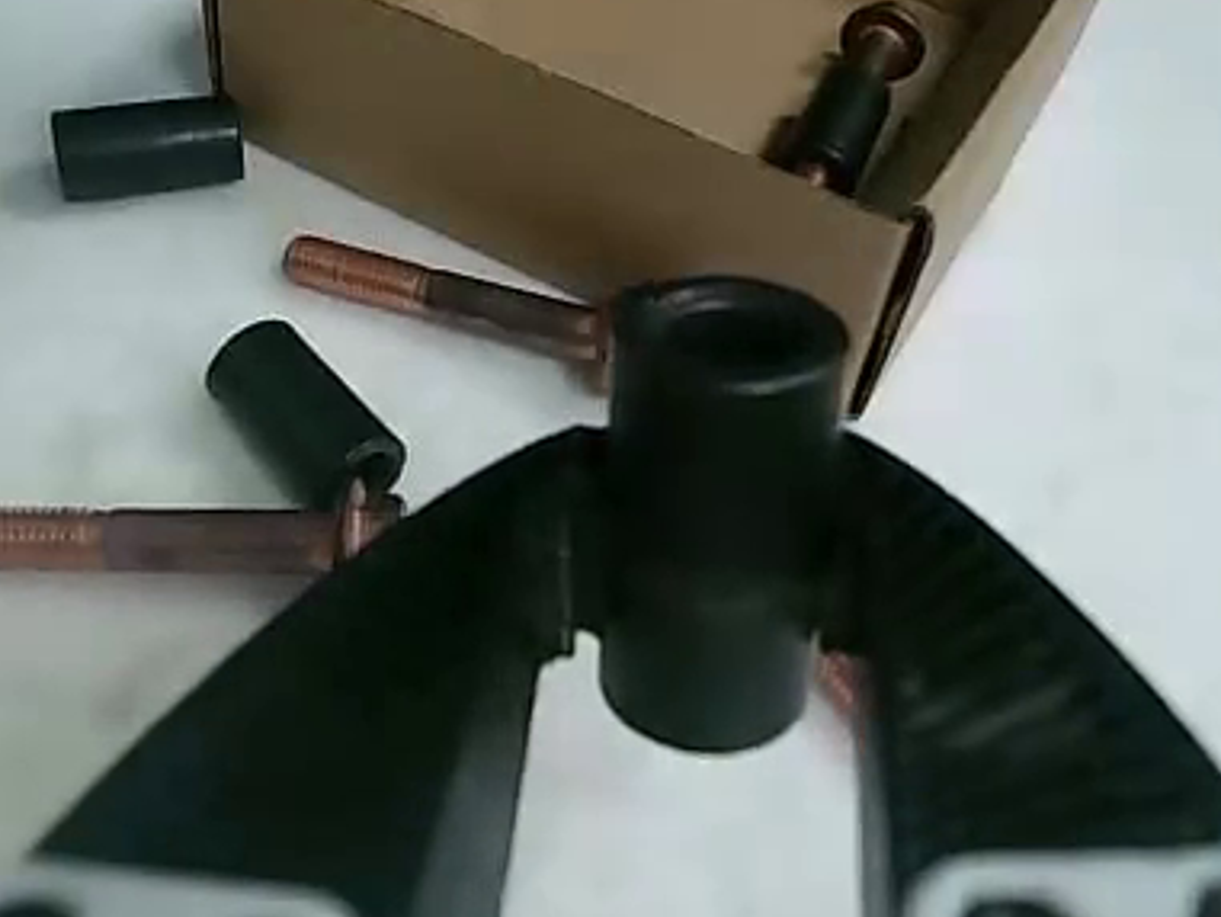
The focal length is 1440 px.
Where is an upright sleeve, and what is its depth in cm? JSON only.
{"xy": [713, 514], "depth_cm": 12.2}
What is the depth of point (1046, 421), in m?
0.29
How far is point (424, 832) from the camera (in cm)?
8.4
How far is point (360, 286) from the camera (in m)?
0.28
